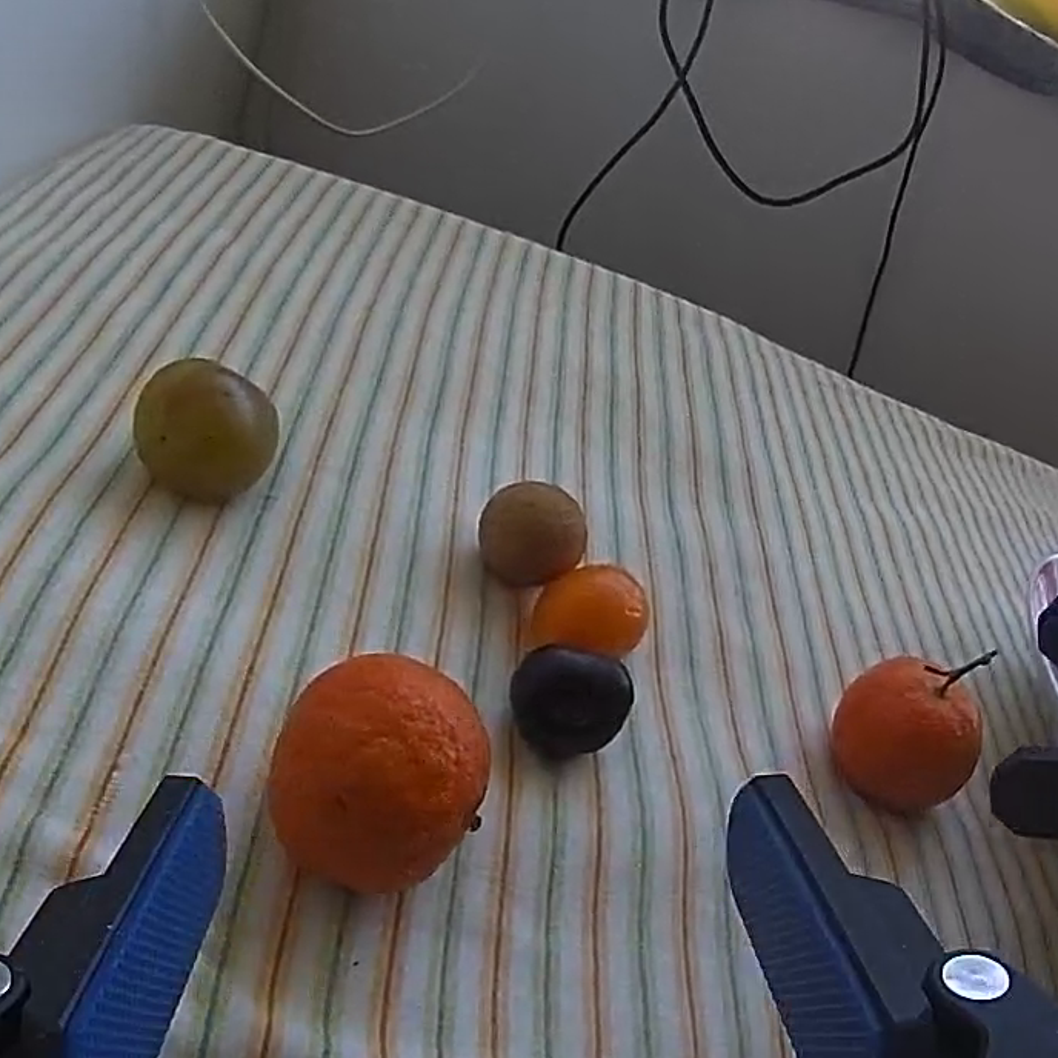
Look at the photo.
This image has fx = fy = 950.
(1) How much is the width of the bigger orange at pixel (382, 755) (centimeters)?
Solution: 3.3
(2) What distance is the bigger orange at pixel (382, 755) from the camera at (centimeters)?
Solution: 13.8
